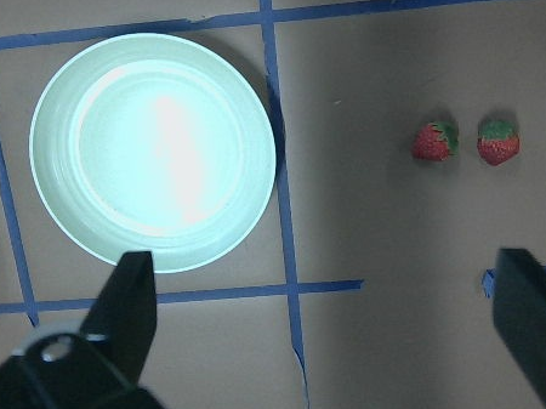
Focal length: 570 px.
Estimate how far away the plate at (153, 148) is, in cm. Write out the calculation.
True size ≈ 19.4 cm
Edge pixels: (30, 127), (273, 176)
Size in the image = √((273 − 30)² + (176 − 127)²) = 248 px
Distance from the camera = focal length × true size ÷ size in the image = 570 × 19.4 ÷ 248 = 44.6 cm
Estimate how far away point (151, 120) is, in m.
0.46
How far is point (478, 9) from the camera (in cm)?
43.6
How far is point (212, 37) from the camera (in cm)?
44.6
